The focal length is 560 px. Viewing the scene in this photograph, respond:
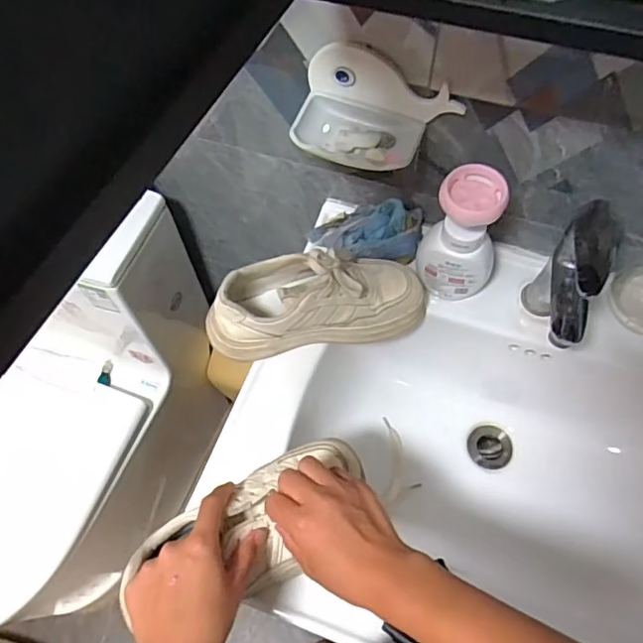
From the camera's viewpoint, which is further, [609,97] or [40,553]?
[40,553]

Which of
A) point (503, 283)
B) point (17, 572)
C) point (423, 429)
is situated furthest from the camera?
point (17, 572)

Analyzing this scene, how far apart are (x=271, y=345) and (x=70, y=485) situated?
498mm

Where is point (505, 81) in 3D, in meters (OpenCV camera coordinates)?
(0.168, -0.219, 0.508)

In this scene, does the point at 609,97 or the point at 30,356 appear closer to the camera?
the point at 609,97

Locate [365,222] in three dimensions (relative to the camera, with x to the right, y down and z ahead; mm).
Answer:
(52, -116, 653)

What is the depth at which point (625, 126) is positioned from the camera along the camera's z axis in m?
0.504

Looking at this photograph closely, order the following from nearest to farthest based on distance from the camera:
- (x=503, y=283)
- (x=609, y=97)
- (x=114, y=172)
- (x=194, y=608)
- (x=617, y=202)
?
(x=114, y=172), (x=194, y=608), (x=609, y=97), (x=617, y=202), (x=503, y=283)

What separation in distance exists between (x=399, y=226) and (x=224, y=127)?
24.9 cm

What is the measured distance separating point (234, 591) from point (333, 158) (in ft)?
1.312

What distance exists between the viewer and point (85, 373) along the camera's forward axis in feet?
3.114

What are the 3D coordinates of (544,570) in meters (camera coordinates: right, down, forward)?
(0.254, 0.284, 0.634)

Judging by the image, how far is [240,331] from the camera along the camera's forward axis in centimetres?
58.4

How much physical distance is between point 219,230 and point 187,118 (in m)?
0.580

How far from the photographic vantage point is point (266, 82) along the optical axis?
60.4cm

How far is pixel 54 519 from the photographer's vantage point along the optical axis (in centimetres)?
86.8

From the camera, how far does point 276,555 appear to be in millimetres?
484

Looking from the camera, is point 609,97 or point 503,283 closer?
point 609,97

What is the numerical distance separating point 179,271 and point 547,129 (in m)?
0.572

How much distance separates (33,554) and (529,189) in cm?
87.3

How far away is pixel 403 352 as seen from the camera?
2.519 feet

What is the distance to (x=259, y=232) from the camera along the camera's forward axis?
83.8 centimetres

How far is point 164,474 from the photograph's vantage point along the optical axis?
1.070m
